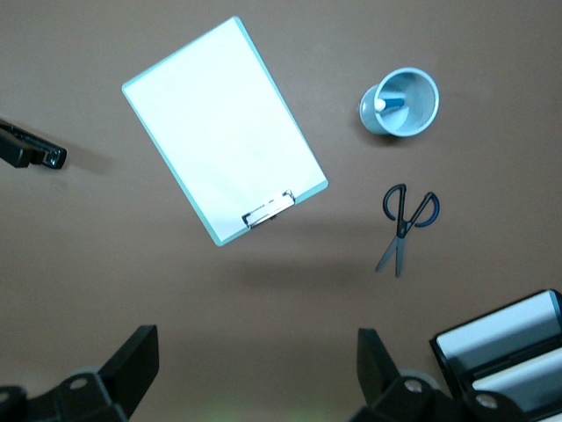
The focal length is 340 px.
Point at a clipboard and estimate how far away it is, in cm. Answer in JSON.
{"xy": [212, 109], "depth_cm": 55.6}
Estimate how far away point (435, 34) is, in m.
0.537
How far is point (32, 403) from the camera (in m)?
0.104
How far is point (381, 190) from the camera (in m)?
0.578
